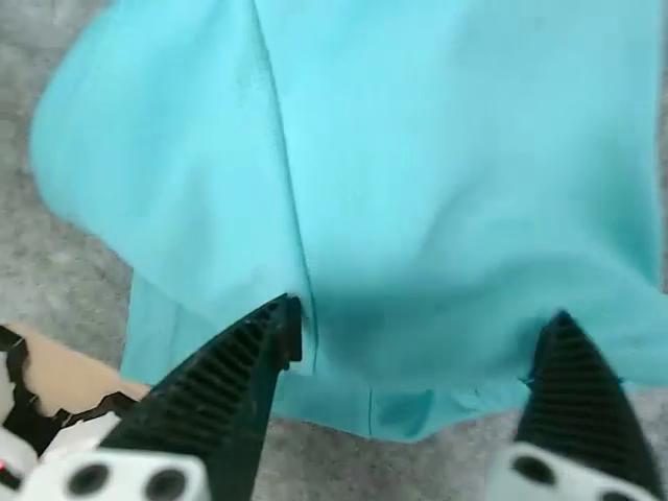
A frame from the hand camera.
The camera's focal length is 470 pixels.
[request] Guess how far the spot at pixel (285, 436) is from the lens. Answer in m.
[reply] 0.203 m
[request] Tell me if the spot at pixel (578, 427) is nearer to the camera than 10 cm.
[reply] Yes
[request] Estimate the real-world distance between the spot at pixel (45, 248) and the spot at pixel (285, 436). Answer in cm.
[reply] 12.2 cm
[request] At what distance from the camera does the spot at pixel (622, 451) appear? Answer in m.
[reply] 0.078 m
